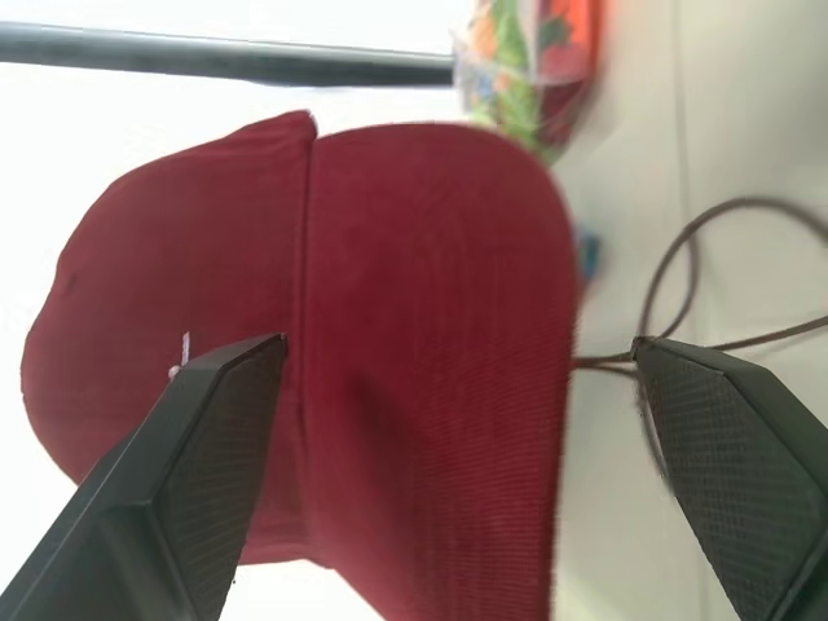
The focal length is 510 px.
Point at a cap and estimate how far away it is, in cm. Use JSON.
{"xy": [427, 351], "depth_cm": 10.3}
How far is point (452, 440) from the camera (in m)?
0.094
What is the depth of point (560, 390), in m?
0.079
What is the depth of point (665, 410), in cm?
9.4
